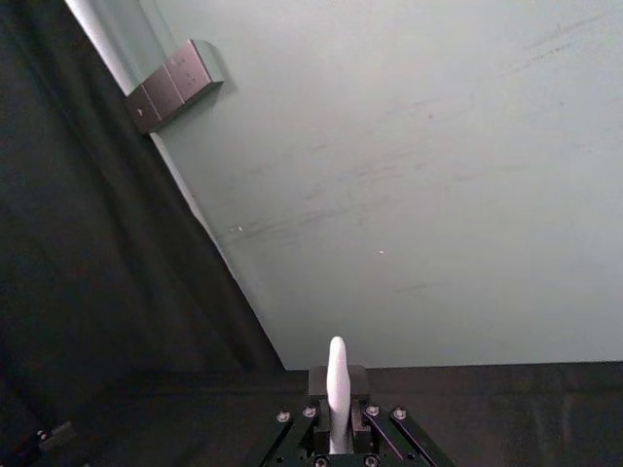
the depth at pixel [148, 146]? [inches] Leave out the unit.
35.5
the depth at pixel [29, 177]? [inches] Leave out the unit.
30.9
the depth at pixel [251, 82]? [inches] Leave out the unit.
29.3
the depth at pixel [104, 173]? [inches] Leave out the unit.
34.2
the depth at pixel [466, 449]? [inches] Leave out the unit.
13.7
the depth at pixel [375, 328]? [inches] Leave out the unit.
34.5
